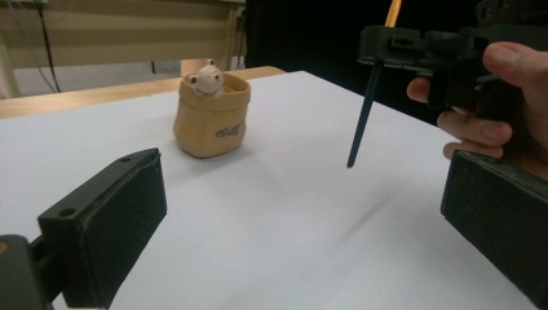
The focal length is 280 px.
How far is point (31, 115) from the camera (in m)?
0.325
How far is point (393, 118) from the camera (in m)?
0.531
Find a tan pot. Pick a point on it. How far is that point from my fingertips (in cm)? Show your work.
Where the fingertips would meet: at (298, 160), depth ≈ 11.2 cm
Tan pot: at (210, 119), depth ≈ 29.2 cm
Ahead = object depth - fingertip depth = 29.2 - 11.2 = 18.0 cm
Right of the fingertips ≈ -7.6 cm
Down from the fingertips ≈ -3.9 cm
Distance = √(ahead² + right² + down²) = √(18.0² + (-7.6)² + (-3.9)²) = 19.9 cm
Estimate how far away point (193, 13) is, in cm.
163.3
